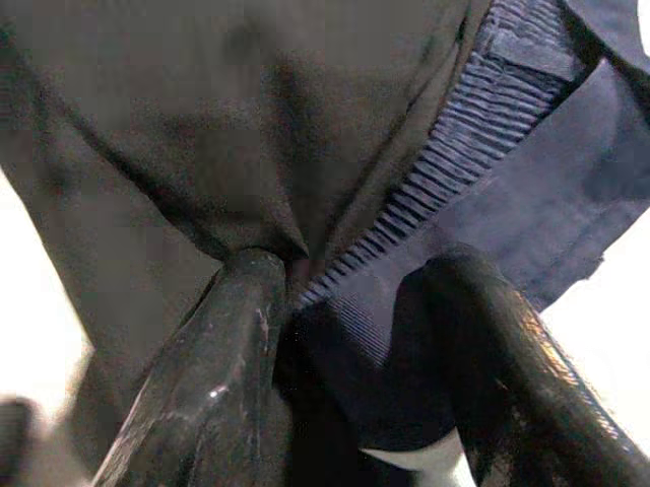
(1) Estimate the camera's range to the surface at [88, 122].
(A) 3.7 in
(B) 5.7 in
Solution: (A)
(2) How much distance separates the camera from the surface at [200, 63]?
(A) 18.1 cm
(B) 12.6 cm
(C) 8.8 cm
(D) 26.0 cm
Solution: (C)
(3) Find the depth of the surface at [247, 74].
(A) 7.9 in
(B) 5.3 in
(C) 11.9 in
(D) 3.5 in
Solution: (D)
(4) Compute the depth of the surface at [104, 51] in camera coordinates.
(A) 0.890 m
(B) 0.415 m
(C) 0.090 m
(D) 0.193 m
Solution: (C)
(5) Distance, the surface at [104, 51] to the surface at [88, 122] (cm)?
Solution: 1.6 cm
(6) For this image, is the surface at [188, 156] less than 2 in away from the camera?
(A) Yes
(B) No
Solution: (B)
